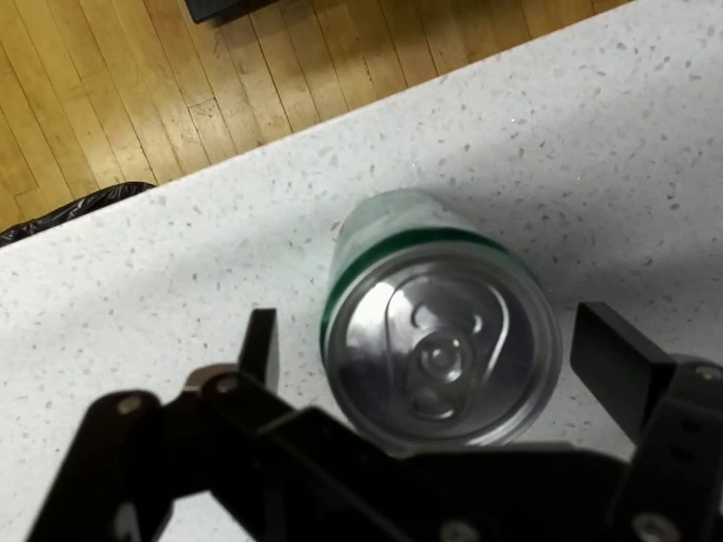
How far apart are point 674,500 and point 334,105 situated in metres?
1.036

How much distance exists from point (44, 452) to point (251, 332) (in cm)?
17.2

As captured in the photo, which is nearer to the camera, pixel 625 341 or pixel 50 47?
pixel 625 341

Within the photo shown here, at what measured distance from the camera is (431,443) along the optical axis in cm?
13.9

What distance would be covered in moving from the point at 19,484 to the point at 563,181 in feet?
0.906

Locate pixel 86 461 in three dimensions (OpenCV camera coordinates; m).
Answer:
(-0.046, 0.032, 0.090)

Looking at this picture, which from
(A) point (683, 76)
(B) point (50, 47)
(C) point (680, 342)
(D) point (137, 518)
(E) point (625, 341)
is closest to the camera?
(D) point (137, 518)

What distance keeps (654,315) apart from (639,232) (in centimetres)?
3.6

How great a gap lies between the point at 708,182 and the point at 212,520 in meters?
0.255

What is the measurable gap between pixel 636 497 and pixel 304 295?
0.167 metres

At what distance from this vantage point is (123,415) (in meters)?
0.102

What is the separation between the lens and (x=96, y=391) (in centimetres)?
23.9

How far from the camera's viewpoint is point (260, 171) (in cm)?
22.1

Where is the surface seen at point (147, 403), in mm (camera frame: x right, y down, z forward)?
(-42, 26, 106)

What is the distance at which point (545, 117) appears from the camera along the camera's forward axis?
220 millimetres

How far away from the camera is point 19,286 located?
228mm

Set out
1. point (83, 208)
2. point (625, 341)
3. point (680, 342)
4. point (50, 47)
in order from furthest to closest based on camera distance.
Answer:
point (50, 47)
point (83, 208)
point (680, 342)
point (625, 341)

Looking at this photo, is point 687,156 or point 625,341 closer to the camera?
point 625,341

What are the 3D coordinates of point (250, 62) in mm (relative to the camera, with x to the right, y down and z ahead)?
(-212, -397, 1036)

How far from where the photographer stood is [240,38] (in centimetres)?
102.7

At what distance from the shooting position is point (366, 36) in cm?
102.0

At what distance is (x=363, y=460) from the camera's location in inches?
3.42
